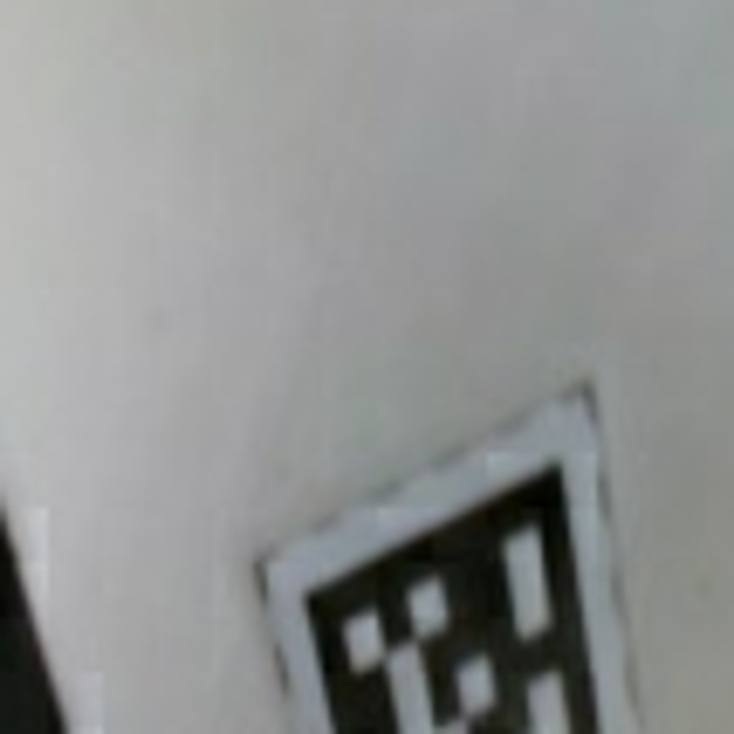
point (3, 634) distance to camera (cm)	27.0
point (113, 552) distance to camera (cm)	7.9
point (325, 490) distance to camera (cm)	7.8
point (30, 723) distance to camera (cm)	27.6
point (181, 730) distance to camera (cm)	8.2
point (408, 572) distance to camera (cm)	8.0
